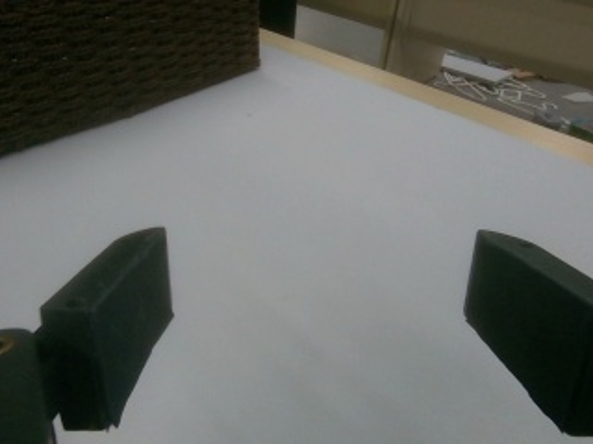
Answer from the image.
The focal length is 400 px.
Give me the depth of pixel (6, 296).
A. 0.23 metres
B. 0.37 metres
A. 0.23 metres
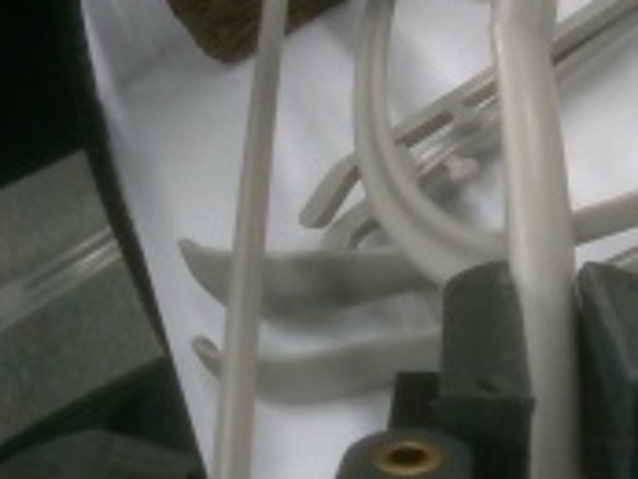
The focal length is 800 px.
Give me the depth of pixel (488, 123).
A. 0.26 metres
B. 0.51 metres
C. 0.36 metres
A. 0.26 metres
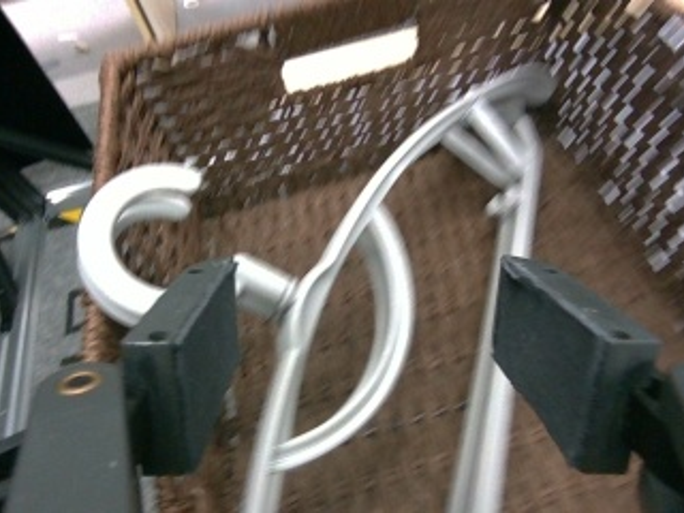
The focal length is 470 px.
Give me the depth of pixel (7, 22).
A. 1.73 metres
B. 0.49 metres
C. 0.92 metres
C. 0.92 metres
